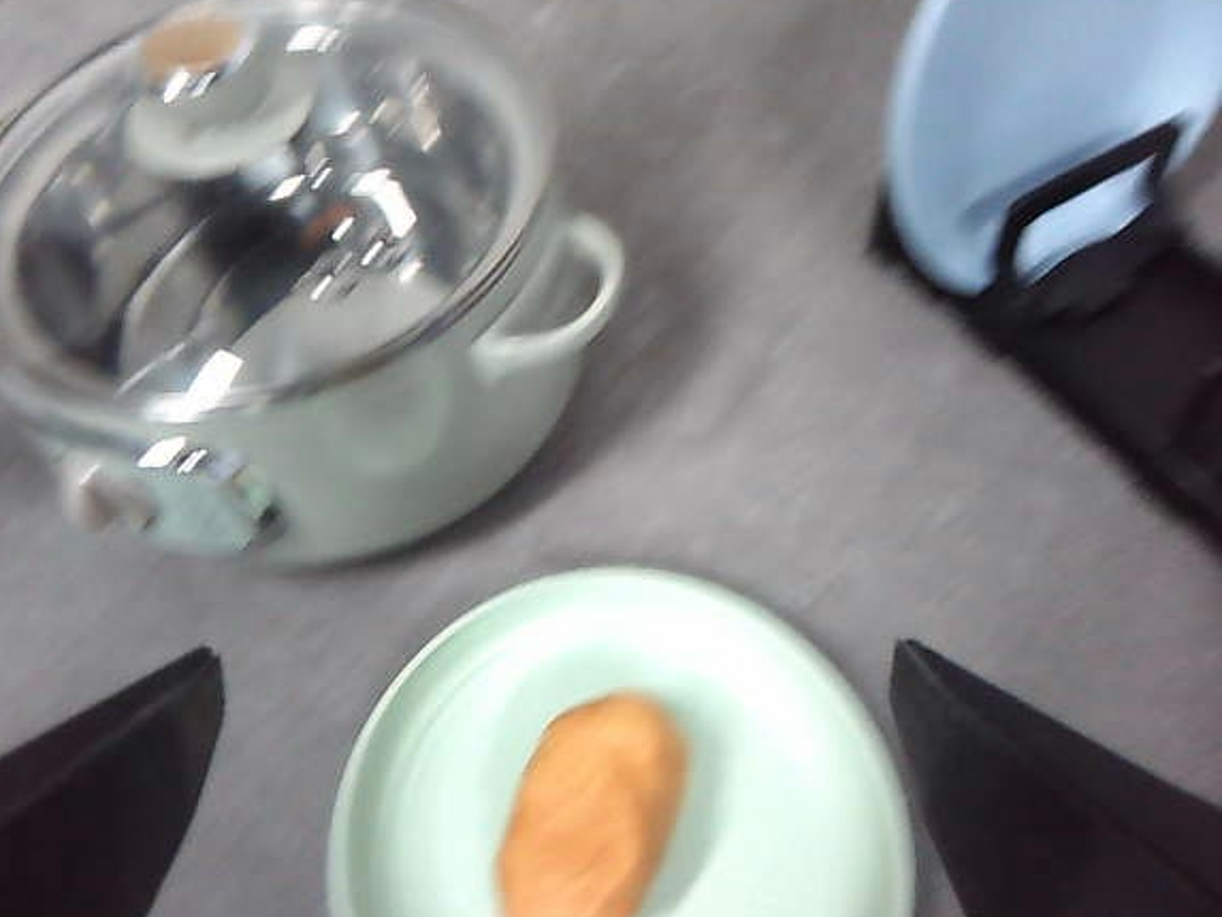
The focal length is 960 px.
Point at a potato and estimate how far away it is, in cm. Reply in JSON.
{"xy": [593, 819], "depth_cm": 31.9}
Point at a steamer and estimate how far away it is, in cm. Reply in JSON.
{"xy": [286, 256], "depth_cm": 50.8}
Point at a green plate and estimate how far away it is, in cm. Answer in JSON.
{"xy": [796, 792], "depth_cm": 36.1}
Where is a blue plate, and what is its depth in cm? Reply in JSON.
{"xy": [1052, 109], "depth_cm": 45.1}
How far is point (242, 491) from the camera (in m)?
0.356
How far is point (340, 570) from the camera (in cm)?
43.9
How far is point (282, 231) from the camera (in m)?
0.503
